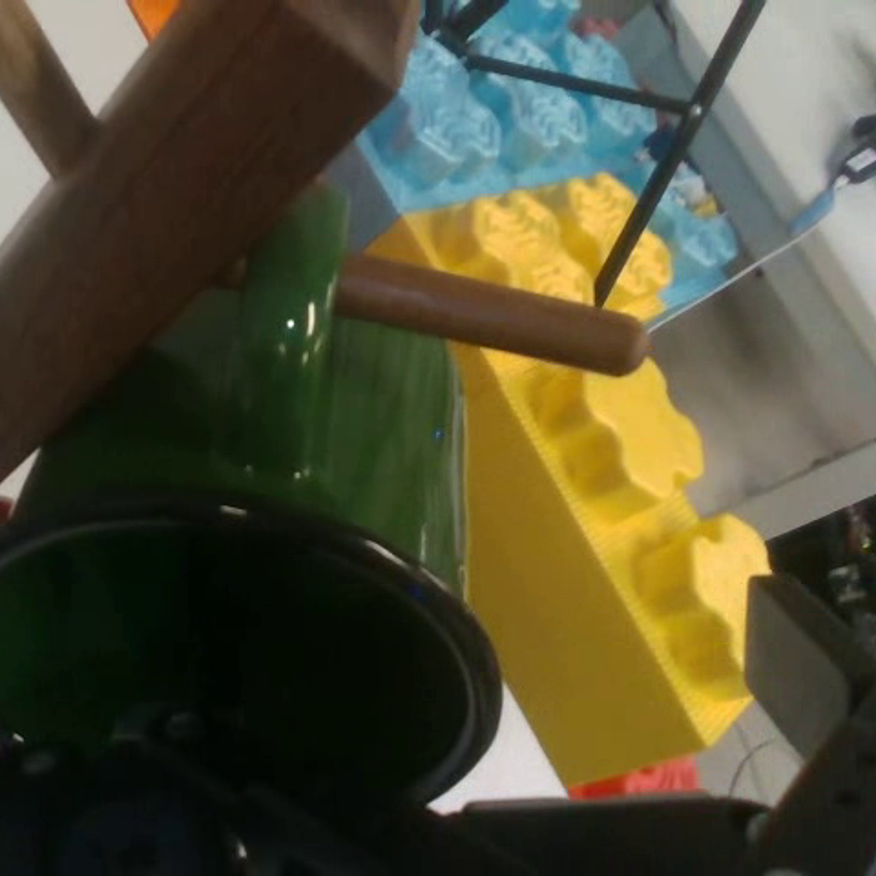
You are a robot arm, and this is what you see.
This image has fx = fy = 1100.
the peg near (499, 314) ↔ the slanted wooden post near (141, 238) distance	52 mm
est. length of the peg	46 mm
